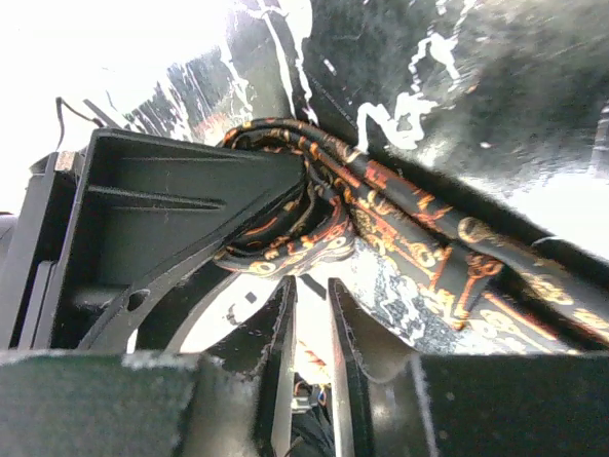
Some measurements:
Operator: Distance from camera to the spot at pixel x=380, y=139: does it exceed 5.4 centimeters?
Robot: yes
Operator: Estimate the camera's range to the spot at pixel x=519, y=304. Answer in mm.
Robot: approx. 110 millimeters
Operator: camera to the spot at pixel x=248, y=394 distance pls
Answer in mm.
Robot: approx. 63 millimeters
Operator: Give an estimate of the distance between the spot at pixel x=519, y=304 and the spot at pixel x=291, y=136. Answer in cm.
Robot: approx. 9.7 centimeters
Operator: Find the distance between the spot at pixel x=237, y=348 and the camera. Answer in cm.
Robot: approx. 8.1 centimeters
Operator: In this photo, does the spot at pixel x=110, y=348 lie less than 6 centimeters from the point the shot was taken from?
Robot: no
